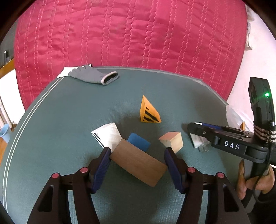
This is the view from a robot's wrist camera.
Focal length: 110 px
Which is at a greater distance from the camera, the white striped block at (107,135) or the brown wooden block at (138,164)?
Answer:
the white striped block
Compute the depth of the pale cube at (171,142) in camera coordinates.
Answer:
6 in
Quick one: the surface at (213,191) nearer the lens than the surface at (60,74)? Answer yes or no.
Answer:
yes
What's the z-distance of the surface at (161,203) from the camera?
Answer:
4 in
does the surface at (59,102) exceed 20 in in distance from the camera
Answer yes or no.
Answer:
no
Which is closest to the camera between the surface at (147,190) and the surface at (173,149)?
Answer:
the surface at (147,190)
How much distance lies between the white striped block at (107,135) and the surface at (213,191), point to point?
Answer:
5 in
